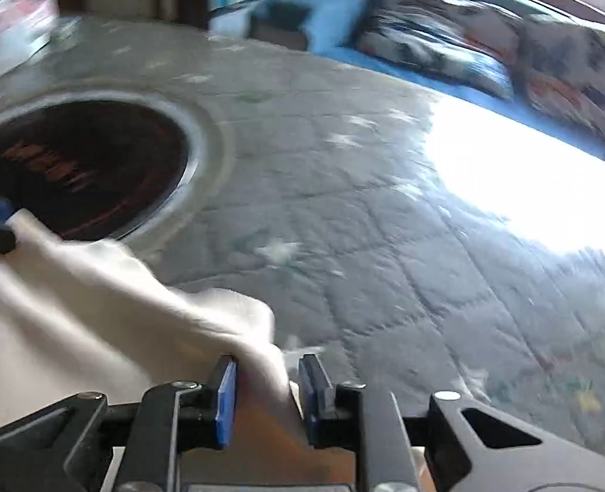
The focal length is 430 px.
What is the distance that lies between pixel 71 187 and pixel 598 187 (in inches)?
18.87

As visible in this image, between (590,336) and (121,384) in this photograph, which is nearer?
(121,384)

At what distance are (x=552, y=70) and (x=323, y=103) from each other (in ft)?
5.124

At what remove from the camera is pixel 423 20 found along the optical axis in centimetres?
153.7

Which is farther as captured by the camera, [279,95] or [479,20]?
[479,20]

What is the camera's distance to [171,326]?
5.81 inches

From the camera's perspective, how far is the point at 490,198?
31.8 centimetres

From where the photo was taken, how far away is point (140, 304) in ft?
0.498

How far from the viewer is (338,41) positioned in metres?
1.475

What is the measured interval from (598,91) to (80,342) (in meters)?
1.908

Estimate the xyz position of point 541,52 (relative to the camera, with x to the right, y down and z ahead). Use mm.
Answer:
(986, -790, 1457)

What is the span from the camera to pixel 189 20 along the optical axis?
239.5 centimetres

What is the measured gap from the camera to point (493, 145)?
389mm

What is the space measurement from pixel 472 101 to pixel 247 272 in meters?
1.341

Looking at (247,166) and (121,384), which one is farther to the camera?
(247,166)

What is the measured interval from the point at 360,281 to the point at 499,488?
0.182 m

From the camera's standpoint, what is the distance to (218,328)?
14.4cm

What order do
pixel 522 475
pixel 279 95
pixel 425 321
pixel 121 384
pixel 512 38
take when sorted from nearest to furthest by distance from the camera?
1. pixel 522 475
2. pixel 121 384
3. pixel 425 321
4. pixel 279 95
5. pixel 512 38

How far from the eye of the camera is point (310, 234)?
10.33 inches

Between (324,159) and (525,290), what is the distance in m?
0.174

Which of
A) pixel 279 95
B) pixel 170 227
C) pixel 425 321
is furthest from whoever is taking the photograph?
pixel 279 95

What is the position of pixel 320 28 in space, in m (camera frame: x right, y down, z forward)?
(0.068, -0.711, 1.305)

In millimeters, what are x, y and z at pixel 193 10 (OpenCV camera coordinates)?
(-649, -1477, 2377)
